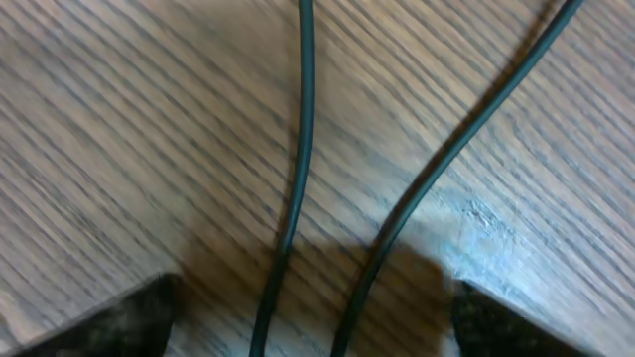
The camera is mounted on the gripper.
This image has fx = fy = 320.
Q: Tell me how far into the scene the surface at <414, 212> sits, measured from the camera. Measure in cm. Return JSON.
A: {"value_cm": 10.4}
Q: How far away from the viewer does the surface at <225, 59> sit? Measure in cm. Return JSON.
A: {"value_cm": 10.5}
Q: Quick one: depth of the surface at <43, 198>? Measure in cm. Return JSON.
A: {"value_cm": 10.3}
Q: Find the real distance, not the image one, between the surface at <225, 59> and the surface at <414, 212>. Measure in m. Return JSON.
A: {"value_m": 0.079}
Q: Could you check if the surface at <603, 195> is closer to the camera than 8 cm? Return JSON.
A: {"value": false}
